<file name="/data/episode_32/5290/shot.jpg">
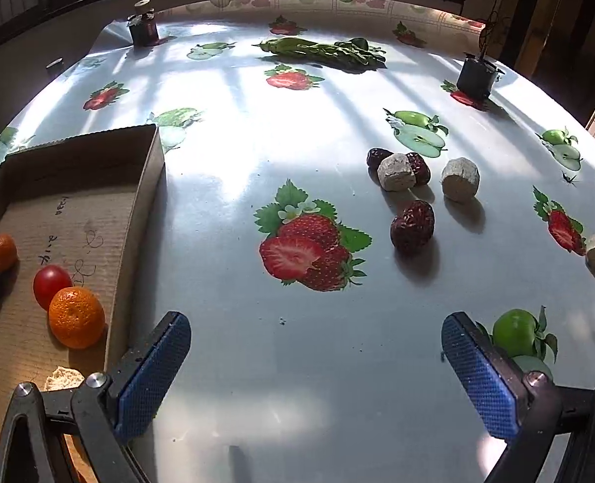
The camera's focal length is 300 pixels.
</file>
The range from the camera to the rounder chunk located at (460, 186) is 21.8 cm.
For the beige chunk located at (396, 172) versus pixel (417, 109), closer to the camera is the beige chunk located at (396, 172).
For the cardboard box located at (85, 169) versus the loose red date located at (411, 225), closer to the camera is the loose red date.
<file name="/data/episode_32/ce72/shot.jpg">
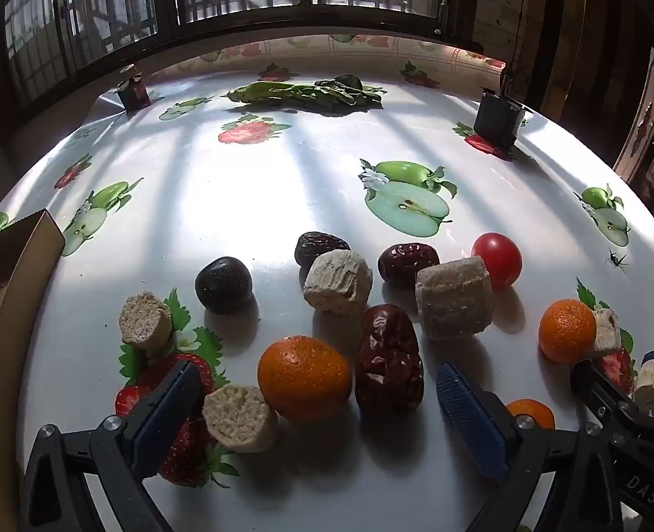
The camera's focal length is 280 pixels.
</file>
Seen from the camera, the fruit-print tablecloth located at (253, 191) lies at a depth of 18.5 cm.
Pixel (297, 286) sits 13.8 cm from the camera.
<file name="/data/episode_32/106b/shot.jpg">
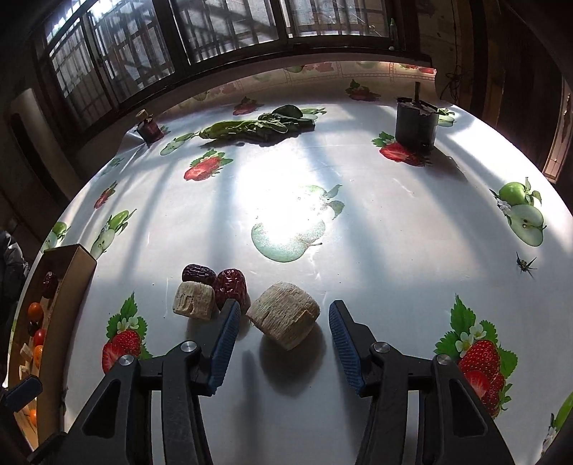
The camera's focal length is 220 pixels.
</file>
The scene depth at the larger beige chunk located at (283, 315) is 10.7 cm.
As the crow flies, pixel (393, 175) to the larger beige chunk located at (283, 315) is 18.5 cm.
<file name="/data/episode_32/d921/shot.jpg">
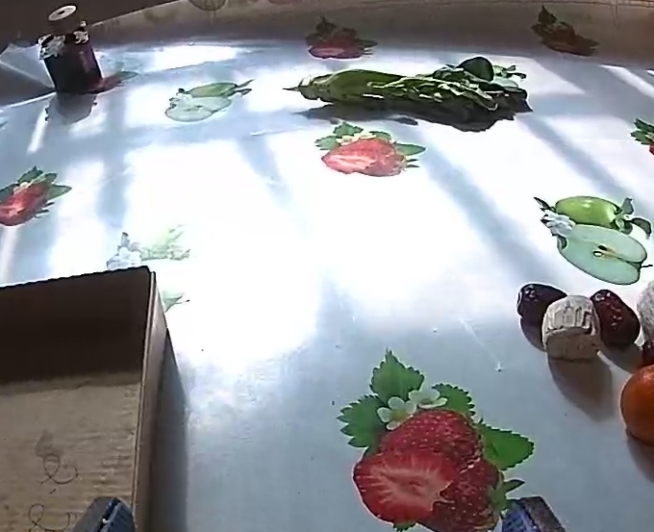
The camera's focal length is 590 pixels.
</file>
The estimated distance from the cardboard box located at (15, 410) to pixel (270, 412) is 12.8 cm.
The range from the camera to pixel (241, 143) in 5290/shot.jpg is 26.2 cm.
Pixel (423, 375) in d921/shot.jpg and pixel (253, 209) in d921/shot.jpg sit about 17.0 cm from each other.
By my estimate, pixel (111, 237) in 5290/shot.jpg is 19.3 cm from the camera.
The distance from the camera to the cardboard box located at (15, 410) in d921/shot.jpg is 25.4 cm.
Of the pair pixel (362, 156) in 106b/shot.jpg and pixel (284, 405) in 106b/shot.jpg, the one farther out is pixel (362, 156) in 106b/shot.jpg.
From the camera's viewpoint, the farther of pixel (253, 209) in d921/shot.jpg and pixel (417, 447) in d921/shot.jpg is pixel (253, 209) in d921/shot.jpg.
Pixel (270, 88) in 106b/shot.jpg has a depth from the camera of 42.2 cm.
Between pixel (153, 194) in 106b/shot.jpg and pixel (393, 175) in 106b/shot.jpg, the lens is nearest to pixel (393, 175) in 106b/shot.jpg.
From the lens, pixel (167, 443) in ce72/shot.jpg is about 6.6 cm away.
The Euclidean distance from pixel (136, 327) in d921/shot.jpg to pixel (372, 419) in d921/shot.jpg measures 12.9 cm.
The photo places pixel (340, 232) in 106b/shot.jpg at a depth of 16.9 cm.
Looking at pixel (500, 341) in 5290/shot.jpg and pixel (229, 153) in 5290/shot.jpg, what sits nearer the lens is pixel (500, 341) in 5290/shot.jpg.
